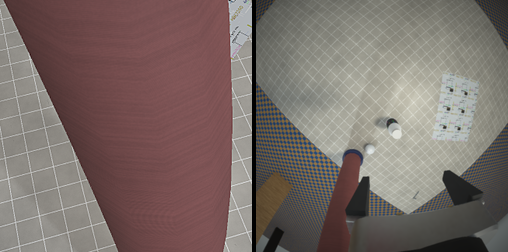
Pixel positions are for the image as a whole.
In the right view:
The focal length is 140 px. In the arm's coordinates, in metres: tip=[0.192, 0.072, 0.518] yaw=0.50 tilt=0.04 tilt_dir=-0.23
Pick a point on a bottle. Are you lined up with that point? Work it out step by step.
Bottle: at (393, 128)
Where the gripper would land: (381, 107)
Offset right in the image ≈ 0.031 m
Offset up in the image ≈ -0.047 m
Image right, in the arm's axes = (cos(yaw), sin(yaw)) = (cos(0.50), sin(0.50)) = (0.878, 0.479)
Image up, in the arm's axes = (-sin(yaw), cos(yaw)) = (-0.479, 0.878)
Move = offset right × image right + offset up × image up = 0.031 × (0.878, 0.479) + (-0.047) × (-0.479, 0.878) = (0.050, -0.026) m
Goal = tip + move = (0.192, 0.072) + (0.050, -0.026) = (0.242, 0.046) m
Length of the move = √(0.050² + (-0.026)²) = 0.056 m
Lined up (within 0.02 m)? 0.056 ≥ 0.02, so no
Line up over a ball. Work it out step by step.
Ball: at (370, 149)
Where the gripper would land: (381, 107)
Offset right in the image ≈ -0.049 m
Offset up in the image ≈ -0.156 m
Image right, in the arm's axes = (cos(yaw), sin(yaw)) = (cos(0.50), sin(0.50)) = (0.878, 0.479)
Image up, in the arm's axes = (-sin(yaw), cos(yaw)) = (-0.479, 0.878)
Move = offset right × image right + offset up × image up = -0.049 × (0.878, 0.479) + (-0.156) × (-0.479, 0.878) = (0.032, -0.160) m
Goal = tip + move = (0.192, 0.072) + (0.032, -0.160) = (0.224, -0.088) m
Length of the move = √(0.032² + (-0.160)²) = 0.163 m
Already lined up (within 0.02 m)? 0.163 ≥ 0.02, so no
